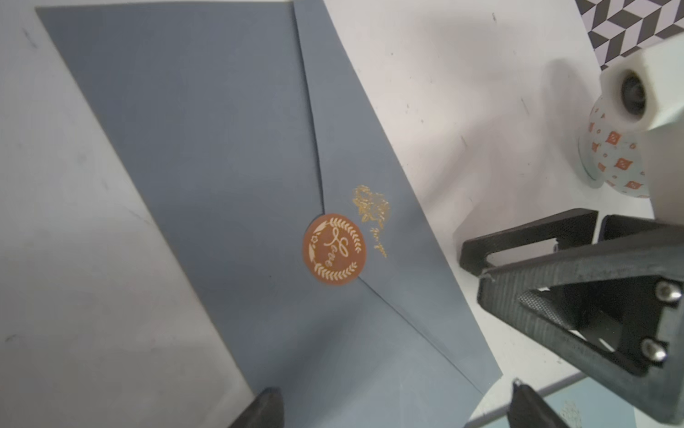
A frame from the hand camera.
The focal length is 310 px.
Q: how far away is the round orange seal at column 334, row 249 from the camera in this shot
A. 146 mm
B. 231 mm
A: A. 146 mm
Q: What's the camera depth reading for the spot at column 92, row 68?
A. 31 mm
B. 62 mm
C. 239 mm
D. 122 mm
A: D. 122 mm
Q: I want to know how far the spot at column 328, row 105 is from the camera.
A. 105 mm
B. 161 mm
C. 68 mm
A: B. 161 mm
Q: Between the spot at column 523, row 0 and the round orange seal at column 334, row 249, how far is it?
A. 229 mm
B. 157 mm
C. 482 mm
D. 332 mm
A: D. 332 mm
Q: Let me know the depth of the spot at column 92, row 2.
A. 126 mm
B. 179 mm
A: A. 126 mm
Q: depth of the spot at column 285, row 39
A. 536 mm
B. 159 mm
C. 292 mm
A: B. 159 mm
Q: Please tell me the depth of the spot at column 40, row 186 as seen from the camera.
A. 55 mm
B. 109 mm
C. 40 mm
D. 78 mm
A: B. 109 mm
